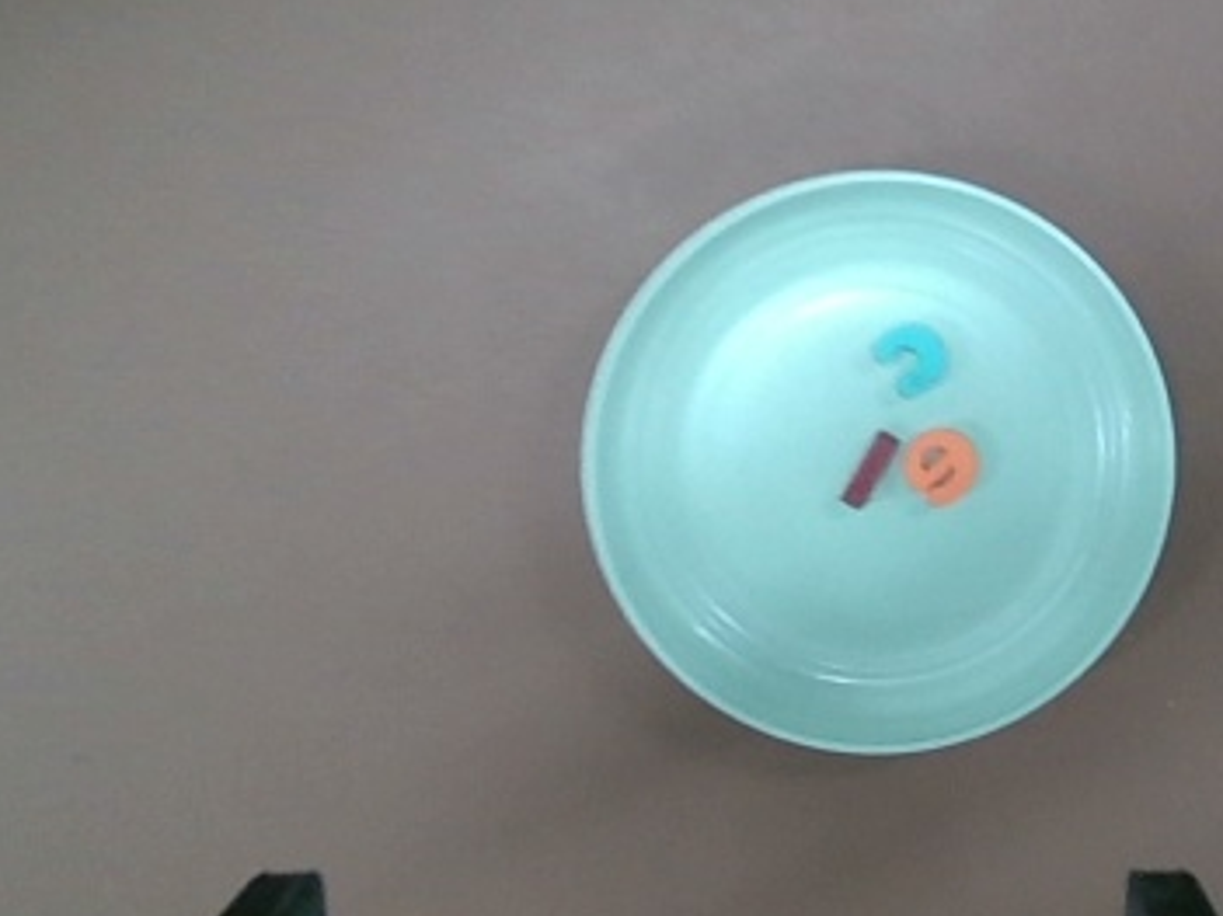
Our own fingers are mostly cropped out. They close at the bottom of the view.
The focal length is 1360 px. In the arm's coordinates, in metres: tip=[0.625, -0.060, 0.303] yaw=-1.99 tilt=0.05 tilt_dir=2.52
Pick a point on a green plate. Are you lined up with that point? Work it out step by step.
Green plate: pixel (886, 621)
Where the gripper would land: (794, 453)
Error right in the image ~ 0.031 m
Error up in the image ~ -0.060 m
Image right, in the arm's axes = (cos(yaw), sin(yaw)) = (cos(-1.99), sin(-1.99)) = (-0.407, -0.913)
Image up, in the arm's axes = (-sin(yaw), cos(yaw)) = (0.913, -0.407)
Move = error right * image right + error up * image up = 0.031 * (-0.407, -0.913) + (-0.060) * (0.913, -0.407) = (-0.067, -0.004) m
Target = tip + move = (0.625, -0.060) + (-0.067, -0.004) = (0.558, -0.064) m
Distance to move = sqrt((-0.067)**2 + (-0.004)**2) = 0.067 m
Lined up (within 0.02 m)? 0.067 >= 0.02, so no
